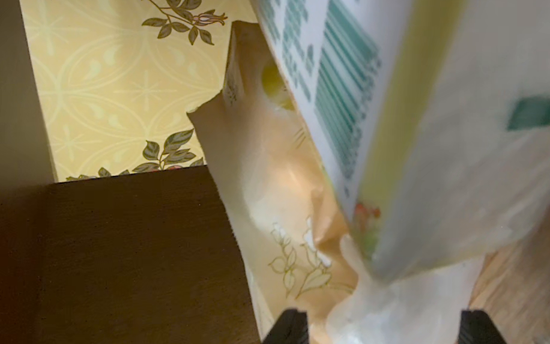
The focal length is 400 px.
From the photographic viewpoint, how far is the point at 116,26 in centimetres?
51.0

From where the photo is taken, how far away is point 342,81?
0.07m

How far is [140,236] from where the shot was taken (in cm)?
32.2

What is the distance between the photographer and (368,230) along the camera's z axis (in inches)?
2.87

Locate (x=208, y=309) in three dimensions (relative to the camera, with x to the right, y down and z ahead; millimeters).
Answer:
(-38, 79, 292)

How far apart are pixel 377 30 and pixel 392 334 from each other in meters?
0.08

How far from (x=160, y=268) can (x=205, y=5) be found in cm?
31.5

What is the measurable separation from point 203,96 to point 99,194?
0.31 metres

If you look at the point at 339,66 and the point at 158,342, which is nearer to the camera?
the point at 339,66

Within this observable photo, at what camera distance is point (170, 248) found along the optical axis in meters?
0.32

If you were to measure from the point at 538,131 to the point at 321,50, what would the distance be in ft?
0.14

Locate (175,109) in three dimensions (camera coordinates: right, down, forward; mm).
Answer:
(-137, -89, 638)

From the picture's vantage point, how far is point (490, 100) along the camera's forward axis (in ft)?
0.18

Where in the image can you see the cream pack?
(279,188)

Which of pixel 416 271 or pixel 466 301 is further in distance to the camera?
pixel 466 301

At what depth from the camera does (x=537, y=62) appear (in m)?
0.05

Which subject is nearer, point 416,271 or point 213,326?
point 416,271

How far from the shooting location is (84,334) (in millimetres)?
278
